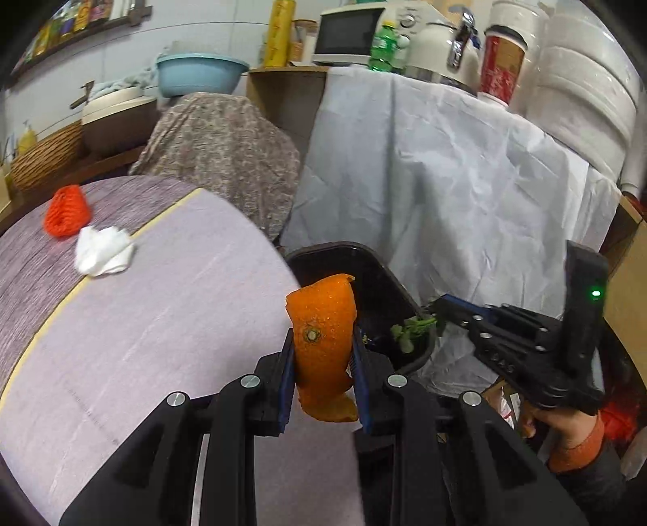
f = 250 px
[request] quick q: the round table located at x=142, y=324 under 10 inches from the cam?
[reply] Yes.
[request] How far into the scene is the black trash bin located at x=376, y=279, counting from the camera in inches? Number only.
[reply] 19.9
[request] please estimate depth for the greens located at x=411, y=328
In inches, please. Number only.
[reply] 8.6
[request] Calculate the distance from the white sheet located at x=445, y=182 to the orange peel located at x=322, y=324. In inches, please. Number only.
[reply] 15.2
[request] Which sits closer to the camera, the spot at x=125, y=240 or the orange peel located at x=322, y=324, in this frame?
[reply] orange peel located at x=322, y=324
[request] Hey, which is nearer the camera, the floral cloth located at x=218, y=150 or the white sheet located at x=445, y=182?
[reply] white sheet
